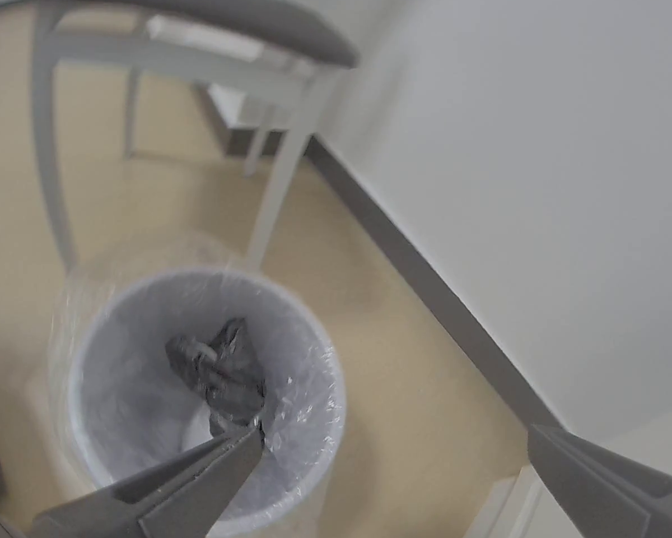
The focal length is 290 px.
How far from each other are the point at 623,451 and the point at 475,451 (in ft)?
1.05

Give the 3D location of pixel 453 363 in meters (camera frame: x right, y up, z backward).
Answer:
(0.284, -0.234, -0.648)

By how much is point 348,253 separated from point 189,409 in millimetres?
543

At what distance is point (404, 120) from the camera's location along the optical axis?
681 millimetres

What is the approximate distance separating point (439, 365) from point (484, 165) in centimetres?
47.0

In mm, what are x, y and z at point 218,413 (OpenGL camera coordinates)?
(-138, -158, -300)

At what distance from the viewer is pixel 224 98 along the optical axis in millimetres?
780

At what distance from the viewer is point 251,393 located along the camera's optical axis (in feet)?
1.02

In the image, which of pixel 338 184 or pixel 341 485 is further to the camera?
pixel 338 184

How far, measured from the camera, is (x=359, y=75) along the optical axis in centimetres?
75.1

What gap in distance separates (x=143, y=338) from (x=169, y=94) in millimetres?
1026

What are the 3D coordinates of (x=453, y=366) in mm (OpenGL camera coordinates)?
(282, -239, -643)

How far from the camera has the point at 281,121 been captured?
0.82 meters

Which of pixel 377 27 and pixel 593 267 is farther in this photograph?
pixel 377 27

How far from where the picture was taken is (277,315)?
0.31 meters

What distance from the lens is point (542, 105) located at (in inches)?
17.00

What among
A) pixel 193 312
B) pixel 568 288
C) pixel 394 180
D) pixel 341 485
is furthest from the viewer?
pixel 394 180

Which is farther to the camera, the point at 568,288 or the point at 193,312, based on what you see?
the point at 568,288

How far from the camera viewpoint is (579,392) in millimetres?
467

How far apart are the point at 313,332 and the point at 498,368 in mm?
557

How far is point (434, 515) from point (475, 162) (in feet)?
2.33

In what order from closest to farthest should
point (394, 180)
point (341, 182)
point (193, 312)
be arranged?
point (193, 312) → point (394, 180) → point (341, 182)

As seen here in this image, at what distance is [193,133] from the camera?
0.82m
